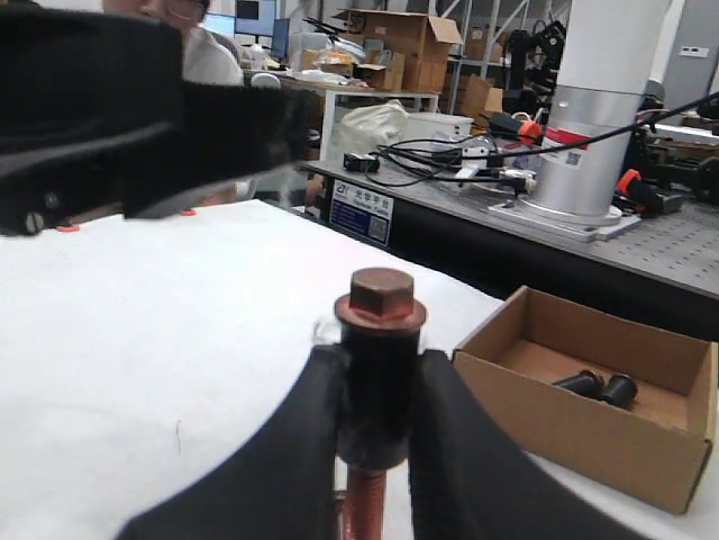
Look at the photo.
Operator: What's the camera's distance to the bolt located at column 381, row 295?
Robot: Approximately 106 millimetres.
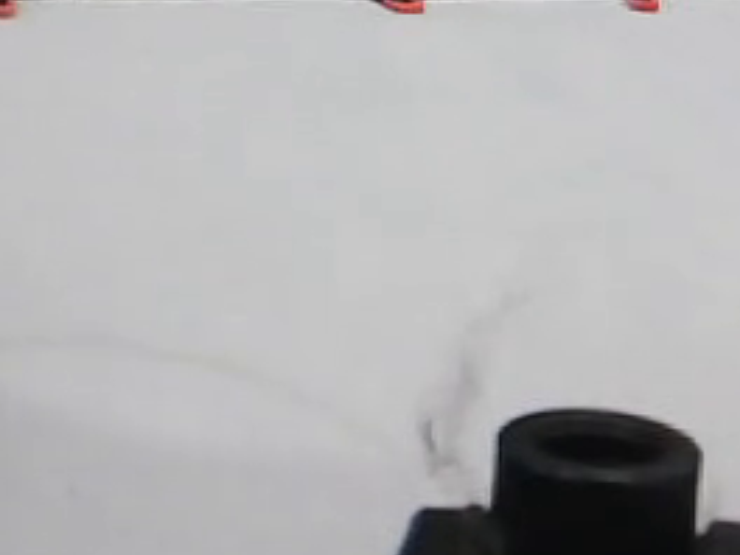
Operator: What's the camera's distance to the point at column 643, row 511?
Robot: Approximately 103 millimetres.
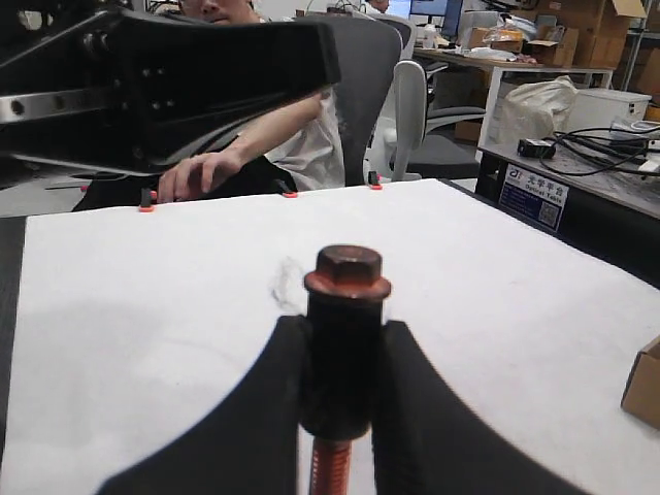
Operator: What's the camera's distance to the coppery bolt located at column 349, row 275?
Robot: Approximately 109 millimetres.
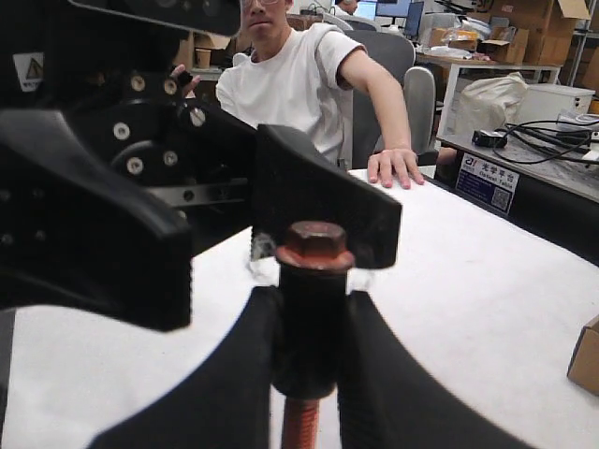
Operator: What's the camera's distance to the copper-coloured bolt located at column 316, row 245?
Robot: Approximately 107 millimetres.
